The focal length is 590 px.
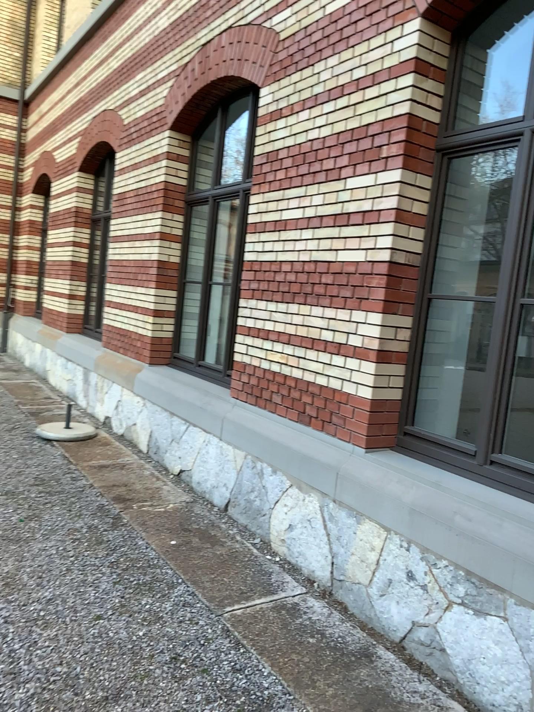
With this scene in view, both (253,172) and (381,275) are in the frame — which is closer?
(381,275)

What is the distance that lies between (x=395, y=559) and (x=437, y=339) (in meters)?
1.31

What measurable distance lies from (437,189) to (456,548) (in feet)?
6.27

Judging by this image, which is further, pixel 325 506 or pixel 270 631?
pixel 325 506

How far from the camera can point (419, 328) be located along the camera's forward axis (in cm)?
350

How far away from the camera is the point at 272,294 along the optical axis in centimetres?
414

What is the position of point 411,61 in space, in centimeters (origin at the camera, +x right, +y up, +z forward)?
(78, 154, 317)

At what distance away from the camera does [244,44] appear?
4.65m

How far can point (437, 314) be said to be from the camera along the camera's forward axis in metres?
3.52

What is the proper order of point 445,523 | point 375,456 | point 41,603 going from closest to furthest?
1. point 445,523
2. point 41,603
3. point 375,456

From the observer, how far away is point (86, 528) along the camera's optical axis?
12.6 feet

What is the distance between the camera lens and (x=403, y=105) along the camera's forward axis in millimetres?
3191

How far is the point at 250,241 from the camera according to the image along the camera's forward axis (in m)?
4.40

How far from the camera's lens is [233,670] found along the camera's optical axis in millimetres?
2543

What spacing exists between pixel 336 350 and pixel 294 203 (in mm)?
1086

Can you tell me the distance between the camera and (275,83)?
4246mm

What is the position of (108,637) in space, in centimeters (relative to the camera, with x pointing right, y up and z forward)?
(-72, -132, 270)

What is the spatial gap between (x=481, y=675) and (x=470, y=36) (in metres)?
3.17

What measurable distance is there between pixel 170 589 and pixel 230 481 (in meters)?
1.23

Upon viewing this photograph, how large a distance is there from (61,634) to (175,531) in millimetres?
1274

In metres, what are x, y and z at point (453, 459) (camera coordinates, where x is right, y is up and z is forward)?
(0.98, -0.58, 3.07)

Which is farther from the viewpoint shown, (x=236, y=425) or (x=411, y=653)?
(x=236, y=425)

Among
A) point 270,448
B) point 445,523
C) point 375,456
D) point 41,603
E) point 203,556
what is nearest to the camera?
point 445,523
